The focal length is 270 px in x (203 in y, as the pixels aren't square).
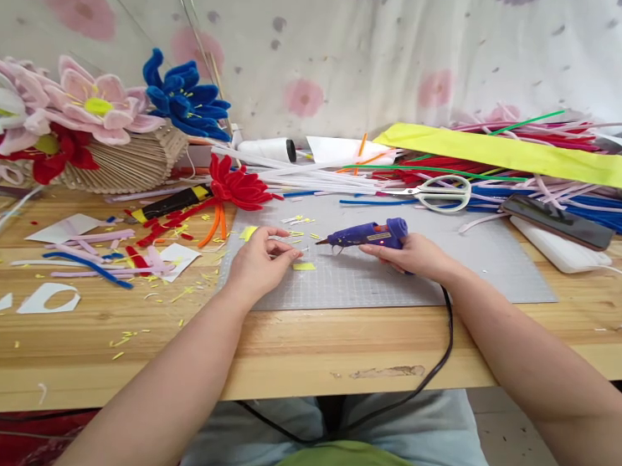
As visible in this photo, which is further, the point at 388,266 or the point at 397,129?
the point at 397,129

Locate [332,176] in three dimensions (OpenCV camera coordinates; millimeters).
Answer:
(43, -137, 514)

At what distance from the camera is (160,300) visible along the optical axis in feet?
1.12

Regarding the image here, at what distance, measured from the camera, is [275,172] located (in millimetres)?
522

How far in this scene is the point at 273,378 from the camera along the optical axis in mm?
259

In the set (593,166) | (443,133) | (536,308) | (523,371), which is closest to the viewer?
(523,371)

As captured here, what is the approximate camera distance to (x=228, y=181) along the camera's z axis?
1.375 ft

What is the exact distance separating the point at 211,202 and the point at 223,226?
72 millimetres

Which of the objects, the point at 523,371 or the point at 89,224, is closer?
the point at 523,371

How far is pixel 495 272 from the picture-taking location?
357mm

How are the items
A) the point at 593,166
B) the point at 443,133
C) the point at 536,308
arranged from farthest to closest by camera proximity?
the point at 443,133 → the point at 593,166 → the point at 536,308

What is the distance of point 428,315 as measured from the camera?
30.4 centimetres

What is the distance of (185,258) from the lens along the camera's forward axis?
1.278 feet

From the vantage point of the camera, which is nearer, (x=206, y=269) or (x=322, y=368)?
(x=322, y=368)

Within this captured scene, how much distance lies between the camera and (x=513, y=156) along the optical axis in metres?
0.44

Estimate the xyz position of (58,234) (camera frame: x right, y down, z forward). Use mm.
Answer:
(-374, 6, 434)

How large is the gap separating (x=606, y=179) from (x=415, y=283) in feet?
1.23

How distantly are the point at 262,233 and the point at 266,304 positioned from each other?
11.7 cm

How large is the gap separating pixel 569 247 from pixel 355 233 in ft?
1.06

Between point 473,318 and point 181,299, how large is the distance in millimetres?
349

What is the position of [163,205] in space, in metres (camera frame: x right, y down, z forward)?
(-0.238, -0.055, 0.466)

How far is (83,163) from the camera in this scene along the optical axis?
1.294 ft

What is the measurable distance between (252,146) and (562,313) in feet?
1.96
